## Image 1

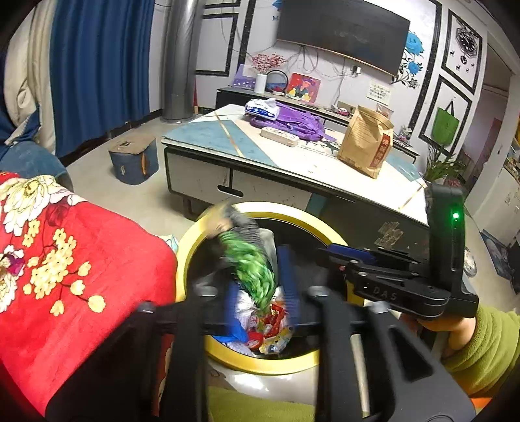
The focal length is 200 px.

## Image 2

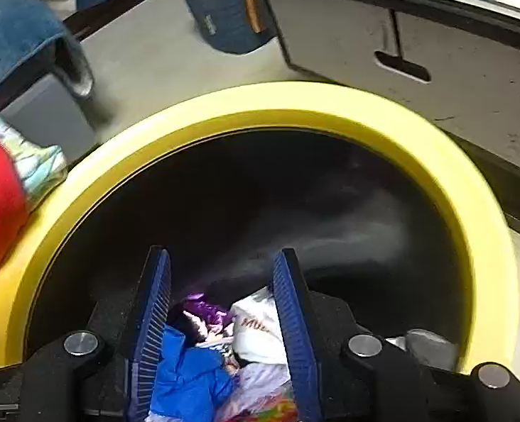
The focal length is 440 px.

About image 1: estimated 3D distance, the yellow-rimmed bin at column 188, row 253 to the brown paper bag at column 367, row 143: 70.0 cm
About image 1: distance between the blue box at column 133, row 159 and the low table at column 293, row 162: 92.2 cm
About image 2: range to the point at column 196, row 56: 135.1 cm
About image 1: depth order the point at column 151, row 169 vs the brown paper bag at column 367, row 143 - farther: the point at column 151, row 169
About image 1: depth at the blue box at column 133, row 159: 99.0 cm
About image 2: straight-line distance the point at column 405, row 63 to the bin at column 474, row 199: 48.9 cm
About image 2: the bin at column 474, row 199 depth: 17.5 cm
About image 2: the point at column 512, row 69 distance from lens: 44.2 cm
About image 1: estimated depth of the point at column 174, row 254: 21.4 cm
